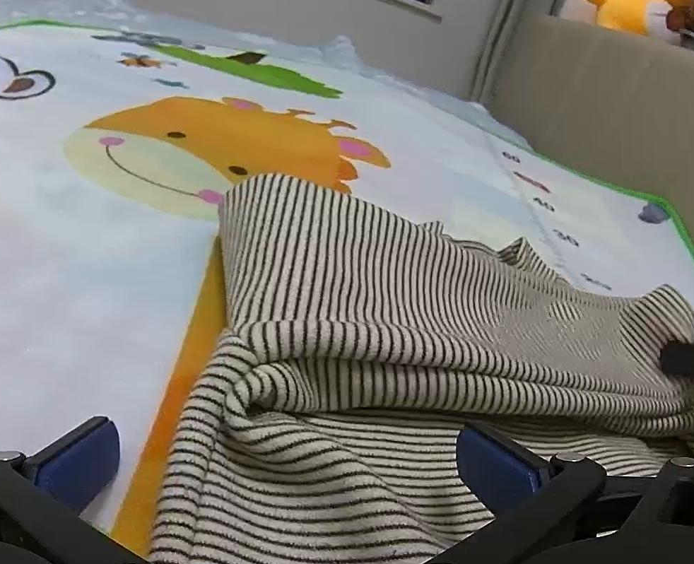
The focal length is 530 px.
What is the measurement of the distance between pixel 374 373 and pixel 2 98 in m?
0.38

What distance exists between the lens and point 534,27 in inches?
49.56

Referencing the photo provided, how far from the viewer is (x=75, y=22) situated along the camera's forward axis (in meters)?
0.72

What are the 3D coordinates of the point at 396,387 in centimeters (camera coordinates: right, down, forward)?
(1.6, 3.3, 16.6)

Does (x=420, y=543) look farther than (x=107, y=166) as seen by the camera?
No

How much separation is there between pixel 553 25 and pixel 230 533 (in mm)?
1391

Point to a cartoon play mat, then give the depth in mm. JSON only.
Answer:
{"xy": [1, 225], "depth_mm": 210}

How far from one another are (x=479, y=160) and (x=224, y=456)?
611mm

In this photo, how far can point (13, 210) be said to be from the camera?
0.738ft

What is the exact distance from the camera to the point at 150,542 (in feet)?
0.38

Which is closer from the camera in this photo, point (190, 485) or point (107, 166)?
point (190, 485)

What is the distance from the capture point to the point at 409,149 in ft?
1.84

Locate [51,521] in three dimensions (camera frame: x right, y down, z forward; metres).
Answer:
(-0.044, 0.037, 0.065)

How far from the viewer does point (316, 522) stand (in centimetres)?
12.6

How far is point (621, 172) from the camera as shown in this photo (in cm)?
83.2

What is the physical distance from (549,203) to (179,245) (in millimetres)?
518

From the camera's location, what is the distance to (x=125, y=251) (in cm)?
23.0

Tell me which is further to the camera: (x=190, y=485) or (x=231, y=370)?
(x=231, y=370)
